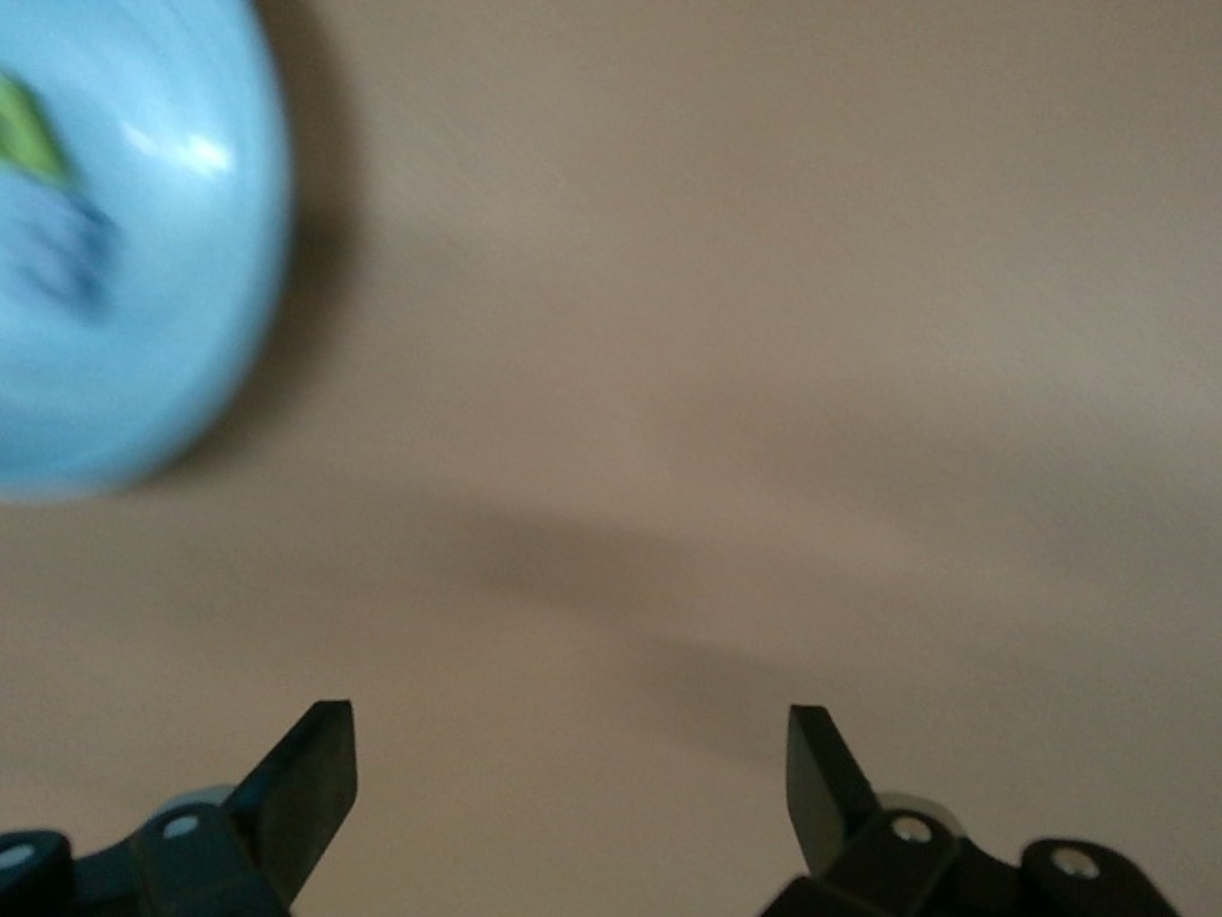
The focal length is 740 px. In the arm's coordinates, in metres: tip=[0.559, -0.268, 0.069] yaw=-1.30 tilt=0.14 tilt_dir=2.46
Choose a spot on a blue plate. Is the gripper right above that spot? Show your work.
Blue plate: pixel (142, 113)
Where the gripper would land: (610, 625)
Error right in the picture: about -0.134 m
Error up in the picture: about 0.157 m
Picture right, in the arm's axes = (cos(yaw), sin(yaw)) = (cos(-1.30), sin(-1.30)) = (0.267, -0.964)
Picture up, in the arm's axes = (-sin(yaw), cos(yaw)) = (0.964, 0.267)
Move = error right * picture right + error up * picture up = -0.134 * (0.267, -0.964) + 0.157 * (0.964, 0.267) = (0.116, 0.171) m
New position = tip + move = (0.559, -0.268) + (0.116, 0.171) = (0.675, -0.097) m
Distance to move = sqrt(0.116^2 + 0.171^2) = 0.207 m
Lined up (within 0.02 m)? 0.207 >= 0.02, so no
